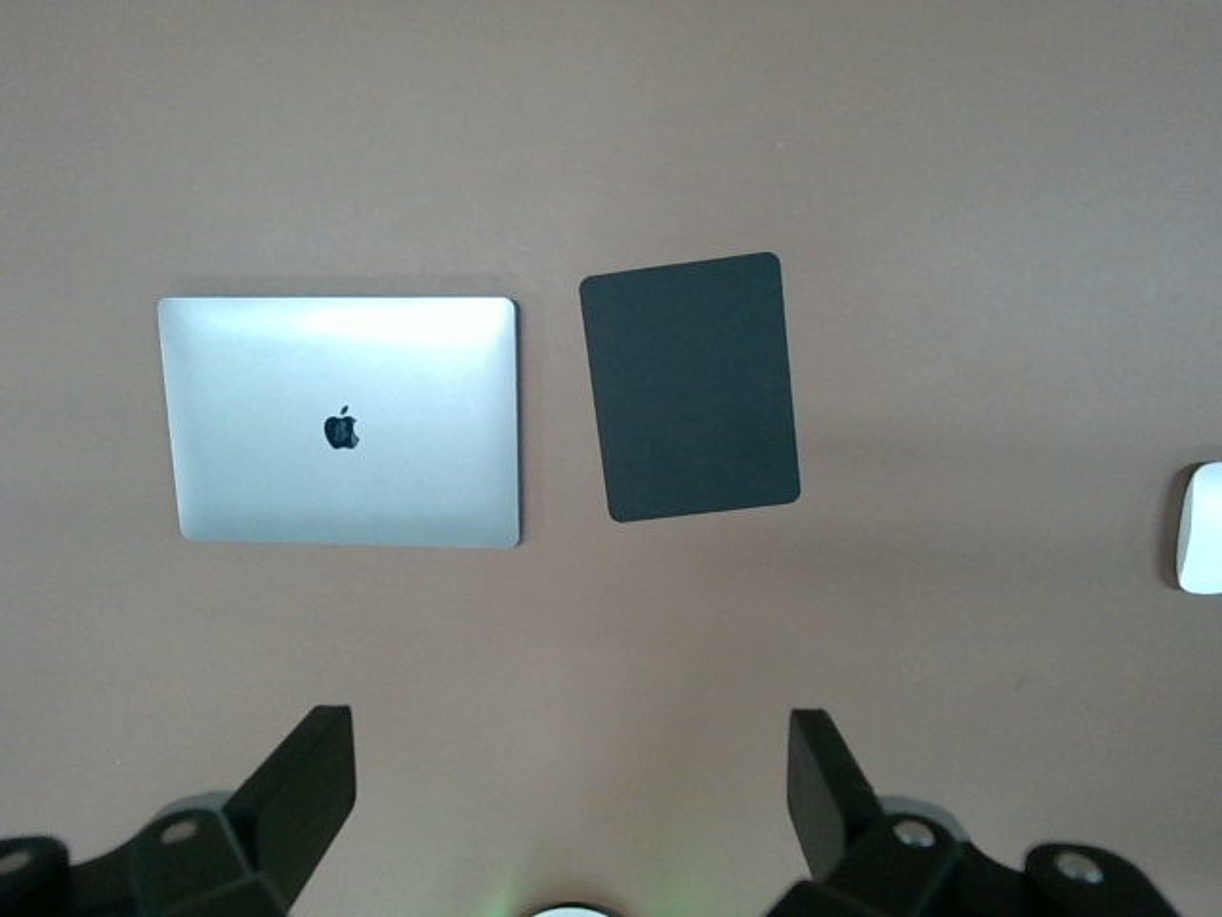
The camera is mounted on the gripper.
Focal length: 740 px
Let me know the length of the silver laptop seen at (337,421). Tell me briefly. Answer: I'd say 30.5 cm.
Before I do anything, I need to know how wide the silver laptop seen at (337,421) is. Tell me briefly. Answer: Probably around 21.0 cm.
